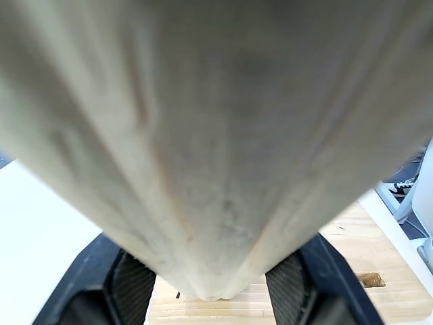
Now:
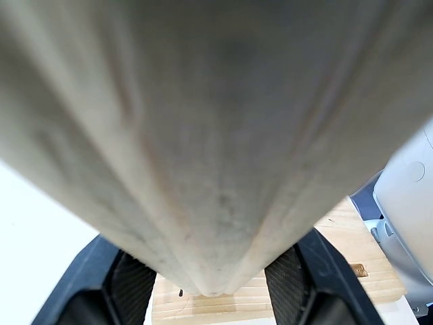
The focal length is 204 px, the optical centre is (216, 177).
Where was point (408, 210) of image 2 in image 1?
out of view
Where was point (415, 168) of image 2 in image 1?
out of view
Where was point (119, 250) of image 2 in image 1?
on the gripper
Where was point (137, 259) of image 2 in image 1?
on the gripper
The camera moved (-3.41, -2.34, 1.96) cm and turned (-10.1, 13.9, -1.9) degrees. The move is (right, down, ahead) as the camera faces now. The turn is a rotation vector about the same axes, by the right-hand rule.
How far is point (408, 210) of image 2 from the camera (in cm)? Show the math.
Same point in image 1: out of view, so can't triangulate
Estimated depth ≈ 20.1 cm
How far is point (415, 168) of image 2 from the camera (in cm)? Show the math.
Same point in image 1: out of view, so can't triangulate
Estimated depth ≈ 19.3 cm
